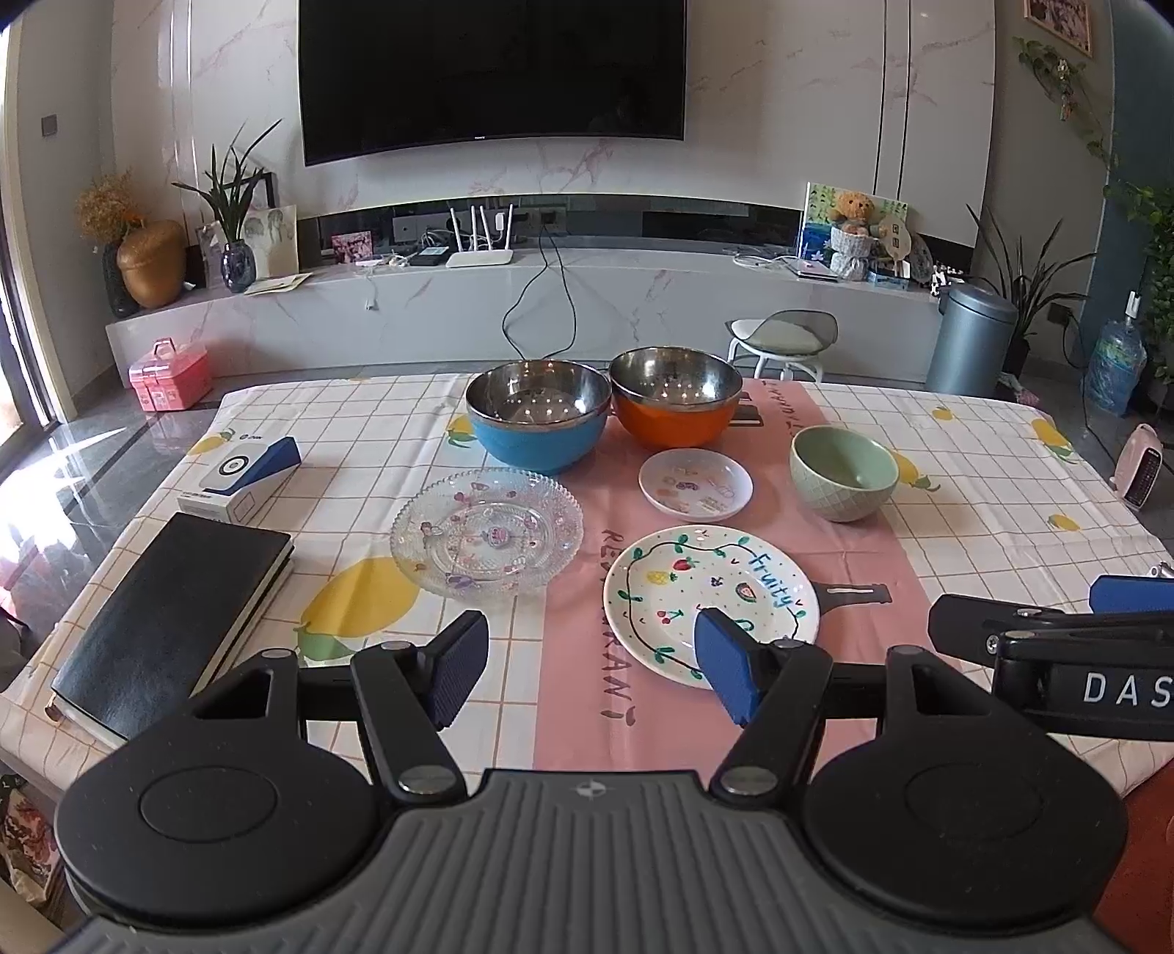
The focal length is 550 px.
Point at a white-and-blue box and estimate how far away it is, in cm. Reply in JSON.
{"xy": [239, 478], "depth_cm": 42.5}
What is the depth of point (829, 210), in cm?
149.9
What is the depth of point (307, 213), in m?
1.56
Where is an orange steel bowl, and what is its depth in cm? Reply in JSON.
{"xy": [676, 408], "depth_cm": 44.8}
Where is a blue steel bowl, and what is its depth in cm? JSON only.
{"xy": [540, 426], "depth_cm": 41.9}
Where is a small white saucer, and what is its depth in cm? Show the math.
Location: (695, 483)
Edge pixels: (639, 485), (753, 485)
Span in pixels = 753 - 639 = 114 px
Real span ≈ 9.7 cm
Distance = focal length · real span / span in pixels = 550 · 9.7 / 114 = 46.8 cm
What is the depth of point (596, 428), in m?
0.45
